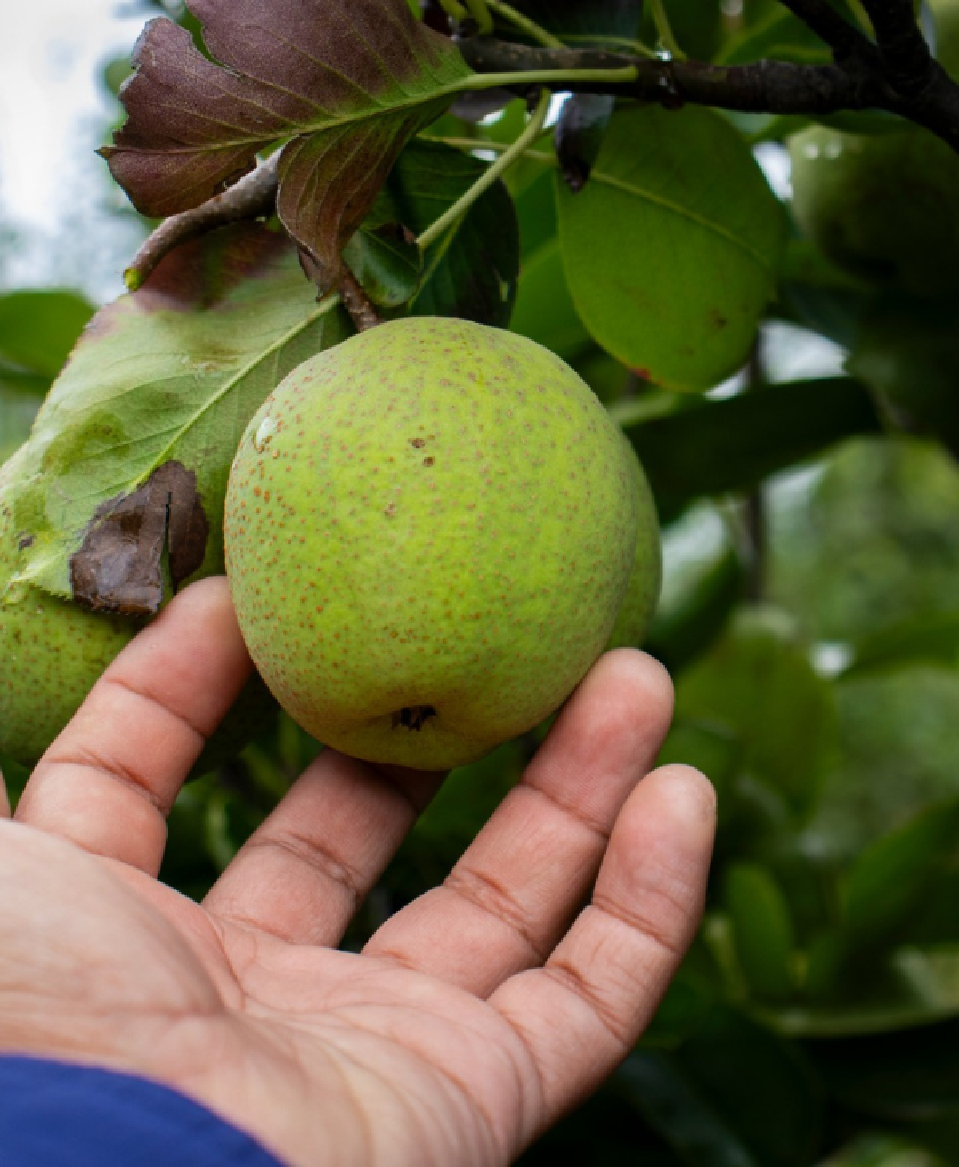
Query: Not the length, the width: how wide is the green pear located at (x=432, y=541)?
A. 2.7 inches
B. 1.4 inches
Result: A
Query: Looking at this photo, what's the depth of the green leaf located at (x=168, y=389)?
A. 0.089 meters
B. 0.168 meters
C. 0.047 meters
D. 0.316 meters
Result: D
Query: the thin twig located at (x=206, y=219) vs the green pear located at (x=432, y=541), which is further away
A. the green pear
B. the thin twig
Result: B
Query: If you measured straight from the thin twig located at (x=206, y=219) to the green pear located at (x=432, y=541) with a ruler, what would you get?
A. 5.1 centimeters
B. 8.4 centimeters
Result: B
